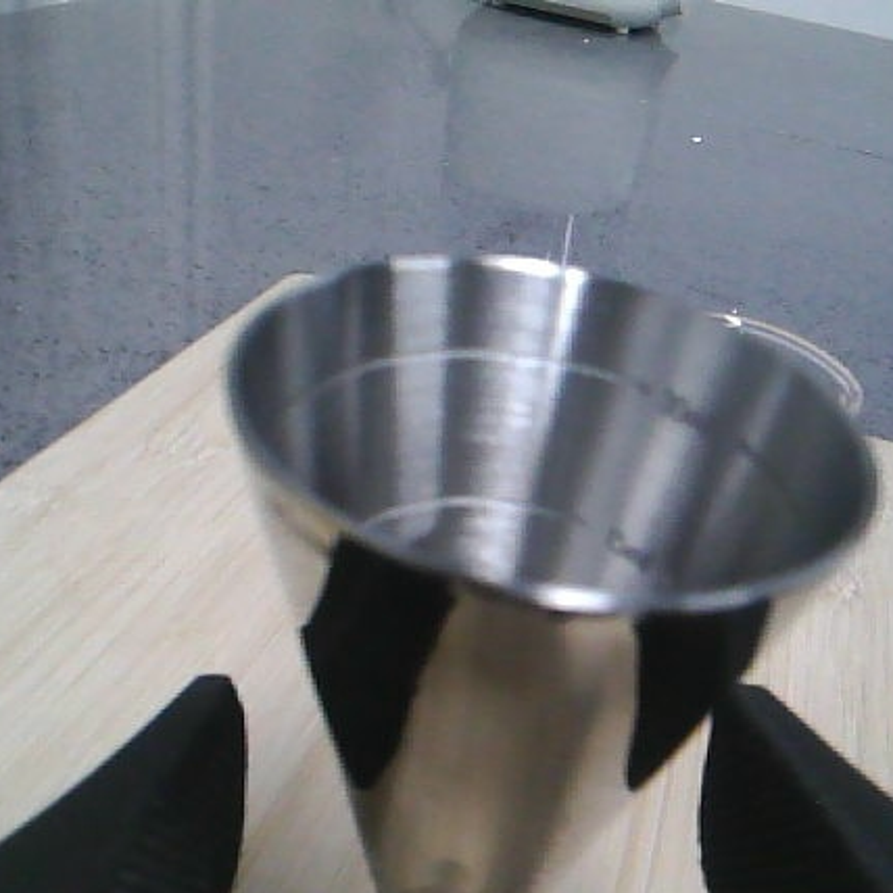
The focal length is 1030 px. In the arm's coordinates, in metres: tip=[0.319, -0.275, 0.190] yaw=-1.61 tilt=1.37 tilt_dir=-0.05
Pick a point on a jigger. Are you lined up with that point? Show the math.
Jigger: at (553, 491)
Where the gripper would land if lowered vertically: (479, 751)
Gap right in the picture ≈ 0.003 m
Gap up in the picture ≈ 0.002 m
Picture right, in the arm's axes = (cos(yaw), sin(yaw)) = (cos(-1.61), sin(-1.61)) = (-0.039, -0.999)
Picture up, in the arm's axes = (-sin(yaw), cos(yaw)) = (0.999, -0.039)
Move = gap right × picture right + gap up × picture up = 0.003 × (-0.039, -0.999) + 0.002 × (0.999, -0.039) = (0.002, -0.003) m
Goal = tip + move = (0.319, -0.275) + (0.002, -0.003) = (0.321, -0.278) m
Distance to move = √(0.002² + (-0.003)²) = 0.004 m
Lined up (within 0.02 m)? 0.004 < 0.02, so yes
